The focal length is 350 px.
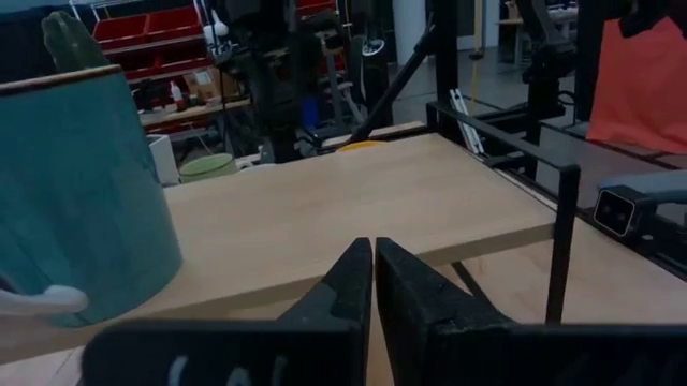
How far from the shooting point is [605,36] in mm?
2109

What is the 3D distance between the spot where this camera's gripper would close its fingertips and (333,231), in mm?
123

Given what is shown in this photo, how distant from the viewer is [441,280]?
0.244 feet

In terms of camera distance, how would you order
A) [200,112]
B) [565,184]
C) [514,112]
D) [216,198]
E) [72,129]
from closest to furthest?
[72,129] < [565,184] < [216,198] < [514,112] < [200,112]

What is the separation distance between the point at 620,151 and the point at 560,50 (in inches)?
83.49

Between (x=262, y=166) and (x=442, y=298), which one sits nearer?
(x=442, y=298)

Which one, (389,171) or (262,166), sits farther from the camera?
(262,166)

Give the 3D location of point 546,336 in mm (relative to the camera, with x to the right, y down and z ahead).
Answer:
(20, 14, 34)

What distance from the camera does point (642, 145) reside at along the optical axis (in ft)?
7.355

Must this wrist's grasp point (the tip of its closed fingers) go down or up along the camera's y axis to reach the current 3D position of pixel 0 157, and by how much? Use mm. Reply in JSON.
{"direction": "up", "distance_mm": 35}

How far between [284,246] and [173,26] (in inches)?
152.34

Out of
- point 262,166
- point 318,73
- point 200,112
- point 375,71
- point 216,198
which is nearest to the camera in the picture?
point 216,198

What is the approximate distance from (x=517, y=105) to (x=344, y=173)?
26.82 inches

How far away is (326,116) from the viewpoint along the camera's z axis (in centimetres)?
295.1

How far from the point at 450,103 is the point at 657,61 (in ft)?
7.059

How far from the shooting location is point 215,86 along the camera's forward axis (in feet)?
9.091

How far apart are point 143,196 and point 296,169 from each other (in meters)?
0.165

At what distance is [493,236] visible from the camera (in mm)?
199

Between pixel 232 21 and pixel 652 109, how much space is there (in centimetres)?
266.0

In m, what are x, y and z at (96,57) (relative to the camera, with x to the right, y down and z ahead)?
(-0.400, -0.222, 0.549)

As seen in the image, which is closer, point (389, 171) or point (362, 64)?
point (389, 171)

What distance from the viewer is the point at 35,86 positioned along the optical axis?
138mm

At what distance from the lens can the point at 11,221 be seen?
0.149 m

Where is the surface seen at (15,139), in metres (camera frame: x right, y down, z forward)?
(-0.133, -0.023, 0.138)

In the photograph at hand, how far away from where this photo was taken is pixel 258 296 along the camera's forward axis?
191mm

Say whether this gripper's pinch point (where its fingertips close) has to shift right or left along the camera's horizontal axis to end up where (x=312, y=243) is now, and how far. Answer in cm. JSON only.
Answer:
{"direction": "left", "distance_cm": 3.1}

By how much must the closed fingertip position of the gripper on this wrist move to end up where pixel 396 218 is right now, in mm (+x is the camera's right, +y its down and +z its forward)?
(23, -4, 123)
